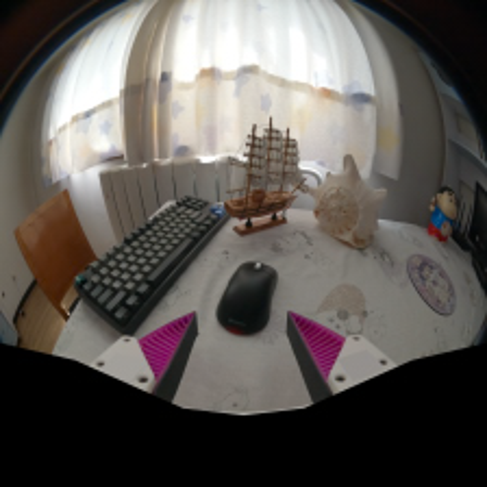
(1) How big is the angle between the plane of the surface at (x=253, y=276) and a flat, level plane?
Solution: 6°
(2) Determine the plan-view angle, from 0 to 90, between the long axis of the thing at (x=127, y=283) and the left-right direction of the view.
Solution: 69°
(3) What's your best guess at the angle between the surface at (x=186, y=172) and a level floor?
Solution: 90°
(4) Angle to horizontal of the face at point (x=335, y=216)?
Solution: 84°
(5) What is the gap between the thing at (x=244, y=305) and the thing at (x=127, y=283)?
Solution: 7.8cm
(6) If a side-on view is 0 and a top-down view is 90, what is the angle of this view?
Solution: 35°
